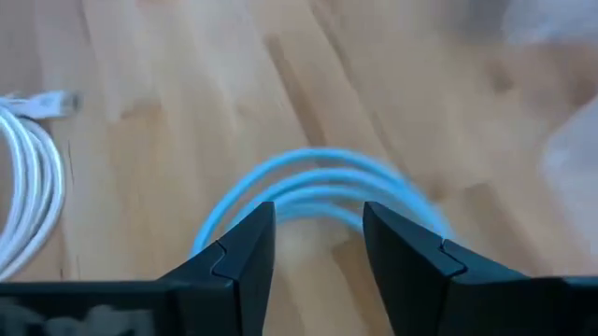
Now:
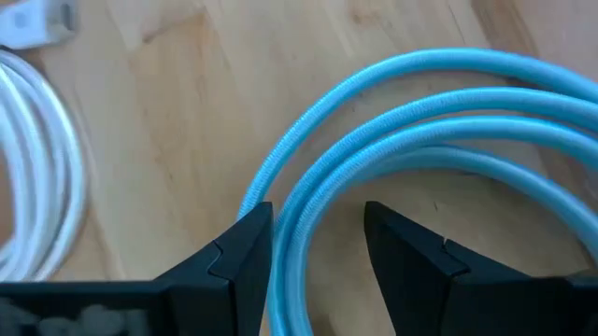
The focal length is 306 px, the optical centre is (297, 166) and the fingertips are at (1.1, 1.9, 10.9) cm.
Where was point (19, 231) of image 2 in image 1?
[5, 232]
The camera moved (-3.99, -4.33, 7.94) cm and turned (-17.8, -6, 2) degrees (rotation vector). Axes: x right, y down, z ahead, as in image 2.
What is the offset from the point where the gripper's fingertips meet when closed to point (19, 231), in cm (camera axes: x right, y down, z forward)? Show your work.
Same point in image 1: (5, 232)
Lens distortion: small
Corrected for the turn = (5, 232) rotated by (17.8, 6, -2) degrees = (67, 143)
Shift in y = 143 − 231 = -88 px
Pixels from centre = 143 − 166 = -23 px
Depth = (focal length × move down − pixels from centre × move ahead) ÷ shift = (306 × (-4.33) − (-23) × 7.94) ÷ (-88) = (-1324.98 − (-182.62)) ÷ (-88) = -1142.36 ÷ (-88) = 13.0 cm
Right of the camera ≈ -12.0 cm
Down from the camera ≈ 2.8 cm
Offset = (right, down, depth) − fingertips = (-12.0, 2.8, 13.0) − (1.1, 1.9, 10.9) = (-13.1, 0.9, 2.1) cm
Between the fingers? no
